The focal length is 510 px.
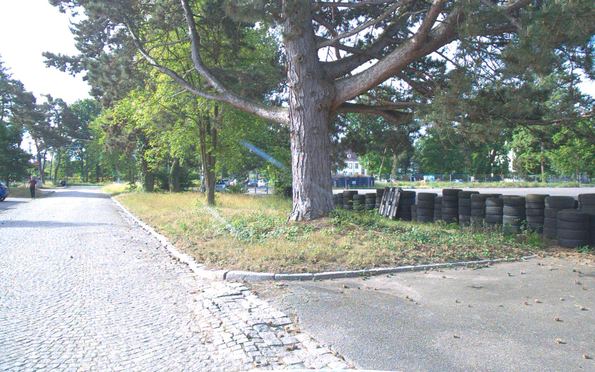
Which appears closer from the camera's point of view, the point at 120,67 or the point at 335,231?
the point at 335,231

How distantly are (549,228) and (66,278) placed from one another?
35.5ft

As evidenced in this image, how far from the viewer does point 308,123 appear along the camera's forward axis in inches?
455

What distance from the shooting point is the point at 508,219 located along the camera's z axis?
44.5 feet

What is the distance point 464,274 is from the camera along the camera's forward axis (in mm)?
7960

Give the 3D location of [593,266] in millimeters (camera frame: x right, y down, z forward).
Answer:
(5003, 1294, 8507)

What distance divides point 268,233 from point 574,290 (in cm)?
597

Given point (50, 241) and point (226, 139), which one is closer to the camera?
point (50, 241)

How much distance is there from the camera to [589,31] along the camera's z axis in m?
4.74

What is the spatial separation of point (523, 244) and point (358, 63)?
6084mm

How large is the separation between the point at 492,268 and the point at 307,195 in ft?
14.8

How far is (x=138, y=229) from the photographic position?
16.5m

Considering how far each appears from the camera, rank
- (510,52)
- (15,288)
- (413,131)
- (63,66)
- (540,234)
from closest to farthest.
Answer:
(510,52) → (15,288) → (540,234) → (413,131) → (63,66)

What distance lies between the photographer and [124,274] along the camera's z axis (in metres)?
8.28

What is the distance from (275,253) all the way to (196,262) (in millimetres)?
1554

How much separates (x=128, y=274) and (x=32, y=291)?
63.2 inches

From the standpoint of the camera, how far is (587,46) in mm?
5721

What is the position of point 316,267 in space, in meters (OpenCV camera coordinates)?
(0.29, 1.22, 7.97)

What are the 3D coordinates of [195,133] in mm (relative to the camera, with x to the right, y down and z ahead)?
(-4506, -2212, 22453)

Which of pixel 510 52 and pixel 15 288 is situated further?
pixel 15 288

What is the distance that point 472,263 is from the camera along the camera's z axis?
8.64 meters

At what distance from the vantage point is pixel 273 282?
7.05 meters

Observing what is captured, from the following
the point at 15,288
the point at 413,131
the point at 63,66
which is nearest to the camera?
the point at 15,288
